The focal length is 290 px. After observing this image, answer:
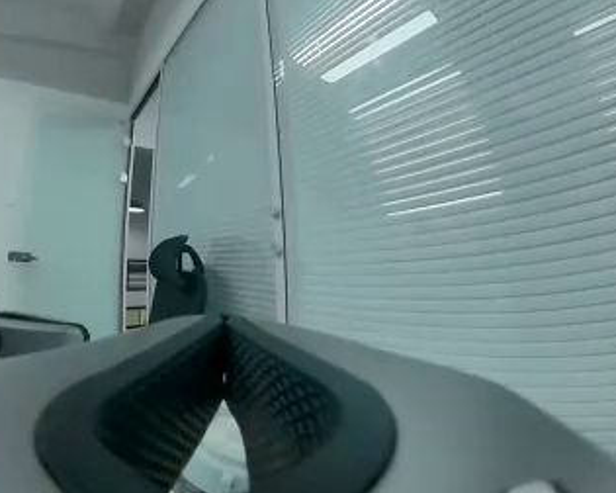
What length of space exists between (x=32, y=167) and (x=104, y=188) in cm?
61.6

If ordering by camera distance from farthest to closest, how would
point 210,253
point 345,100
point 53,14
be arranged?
point 53,14, point 210,253, point 345,100

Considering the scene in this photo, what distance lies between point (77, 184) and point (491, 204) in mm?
2511

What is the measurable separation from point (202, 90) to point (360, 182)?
0.911 m

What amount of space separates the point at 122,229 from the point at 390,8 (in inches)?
92.42

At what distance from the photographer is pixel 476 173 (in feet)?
1.494

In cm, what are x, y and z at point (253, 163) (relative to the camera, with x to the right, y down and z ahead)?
(-16.0, -24.8, 85.1)

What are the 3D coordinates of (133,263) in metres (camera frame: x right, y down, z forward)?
(-1.404, 0.190, 2.166)

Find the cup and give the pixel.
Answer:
(198, 490)

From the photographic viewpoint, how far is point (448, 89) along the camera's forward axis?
0.464 meters

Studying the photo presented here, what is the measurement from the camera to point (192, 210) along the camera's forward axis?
1132mm

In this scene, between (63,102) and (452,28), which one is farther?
(63,102)

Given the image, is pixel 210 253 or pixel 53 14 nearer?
pixel 210 253

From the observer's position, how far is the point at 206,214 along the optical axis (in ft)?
3.457

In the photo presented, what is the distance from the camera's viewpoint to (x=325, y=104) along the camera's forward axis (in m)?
0.658

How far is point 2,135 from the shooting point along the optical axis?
1349 millimetres

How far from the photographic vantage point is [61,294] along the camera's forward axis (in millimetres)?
1741

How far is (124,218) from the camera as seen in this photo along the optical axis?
209.3 centimetres
